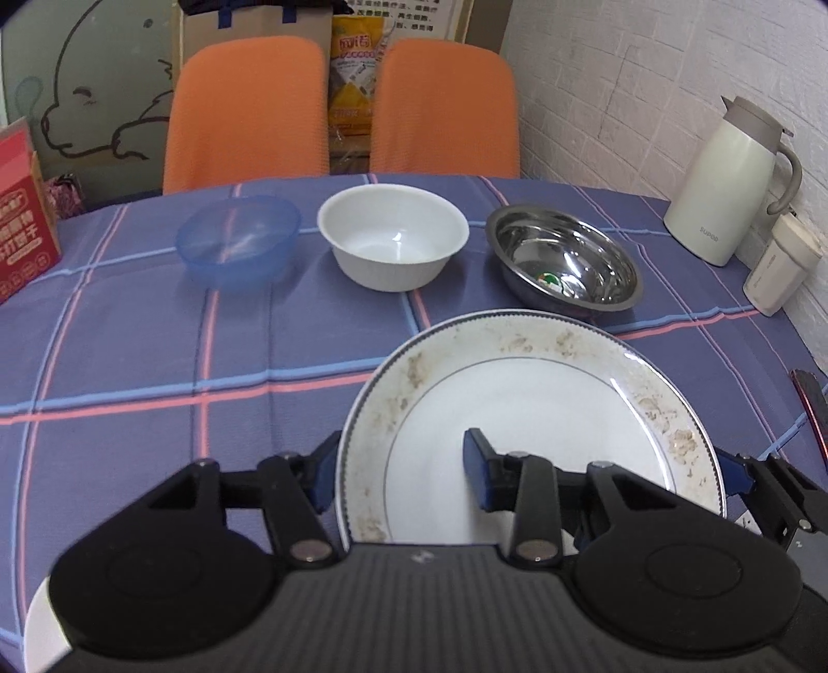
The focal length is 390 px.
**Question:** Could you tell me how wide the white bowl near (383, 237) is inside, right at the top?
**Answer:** 10.4 cm

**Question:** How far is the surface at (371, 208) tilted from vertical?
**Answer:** 31°

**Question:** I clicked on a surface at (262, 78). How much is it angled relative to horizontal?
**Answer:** 69°

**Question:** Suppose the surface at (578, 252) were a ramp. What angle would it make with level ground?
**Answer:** 36°

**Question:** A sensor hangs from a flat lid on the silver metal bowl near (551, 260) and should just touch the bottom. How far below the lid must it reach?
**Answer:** 3.3 cm

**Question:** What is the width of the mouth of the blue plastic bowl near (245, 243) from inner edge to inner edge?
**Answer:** 9.0 cm

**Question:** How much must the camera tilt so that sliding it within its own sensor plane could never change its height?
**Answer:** 42°

